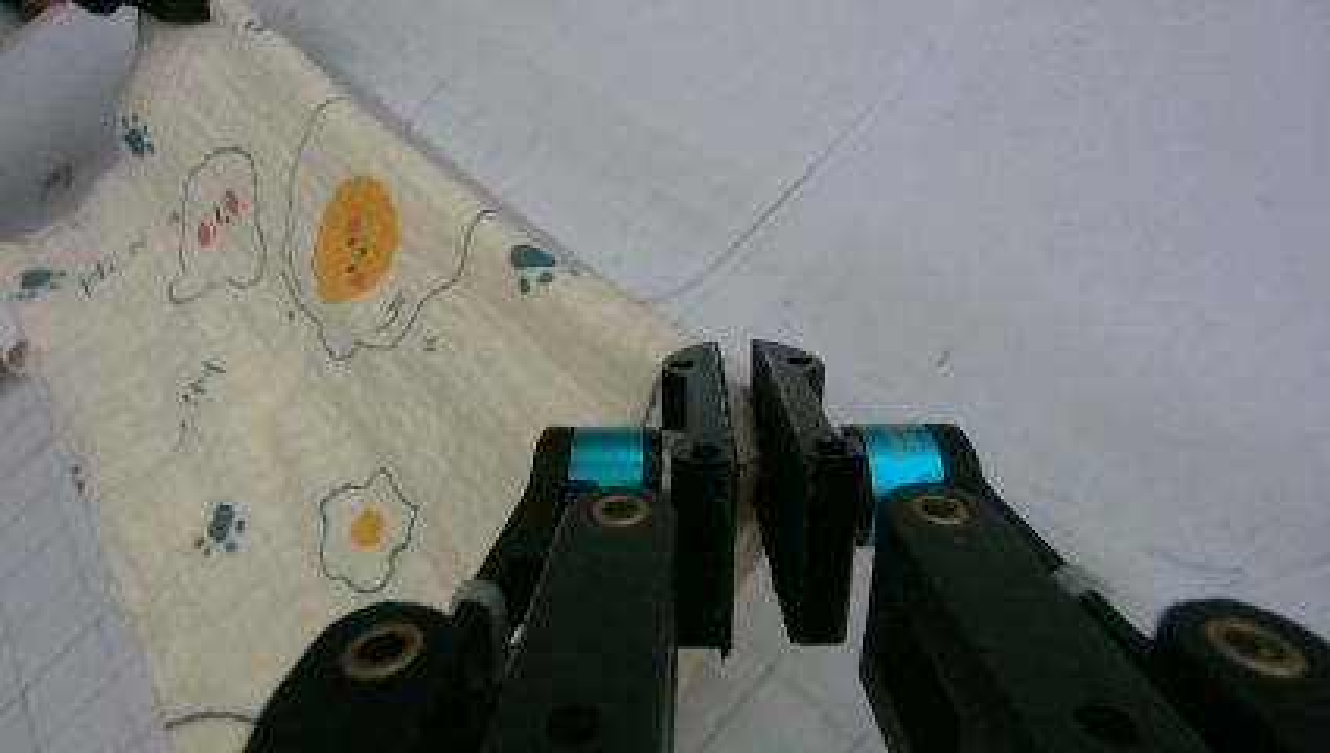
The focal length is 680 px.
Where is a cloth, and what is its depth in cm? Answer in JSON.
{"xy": [315, 346], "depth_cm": 21.1}
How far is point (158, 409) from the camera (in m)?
0.218
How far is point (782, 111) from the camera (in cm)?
19.6
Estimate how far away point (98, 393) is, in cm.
22.7
